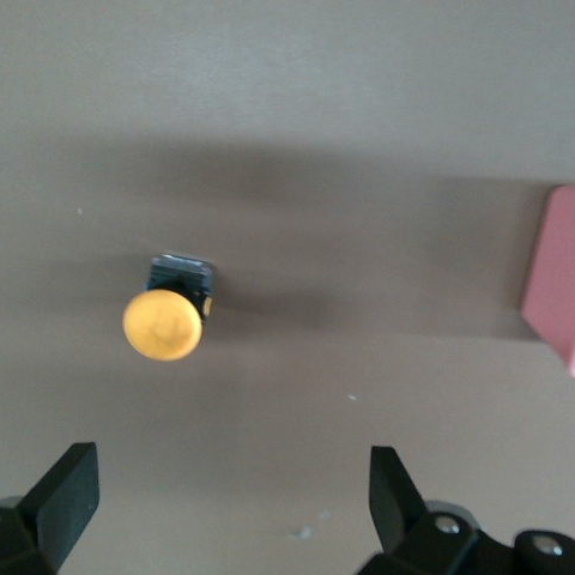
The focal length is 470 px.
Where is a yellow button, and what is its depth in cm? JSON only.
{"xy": [161, 320], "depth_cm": 23.5}
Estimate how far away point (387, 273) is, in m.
0.313
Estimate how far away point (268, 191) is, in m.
0.291
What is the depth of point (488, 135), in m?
0.285
